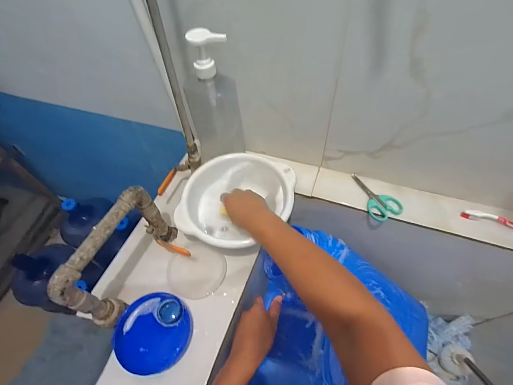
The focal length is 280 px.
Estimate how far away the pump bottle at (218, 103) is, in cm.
53.3
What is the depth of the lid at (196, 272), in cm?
51.5
